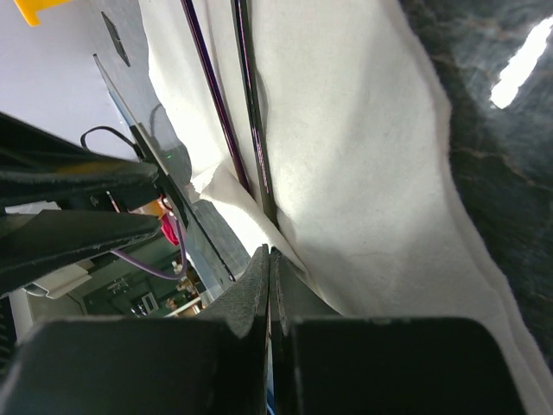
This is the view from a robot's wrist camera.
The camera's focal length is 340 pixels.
**Is the point at column 257, row 98 less than 2 inches out from the lens?**
No

**Depth estimate for the point at column 48, row 238, please. Answer in inches. Just the number.**
5

**I'm checking: the point at column 58, row 22 further than 40 inches from the camera?**
No

